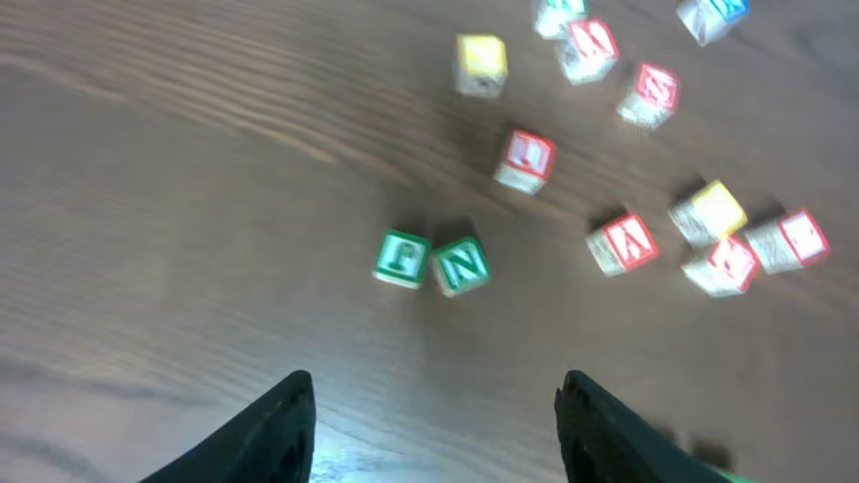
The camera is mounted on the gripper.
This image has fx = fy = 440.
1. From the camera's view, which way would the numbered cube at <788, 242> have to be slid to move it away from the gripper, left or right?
right
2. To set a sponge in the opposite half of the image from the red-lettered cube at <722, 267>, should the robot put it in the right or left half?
left
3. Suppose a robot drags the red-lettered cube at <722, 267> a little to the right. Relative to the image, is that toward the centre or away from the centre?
away from the centre
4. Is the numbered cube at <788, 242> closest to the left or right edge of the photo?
right
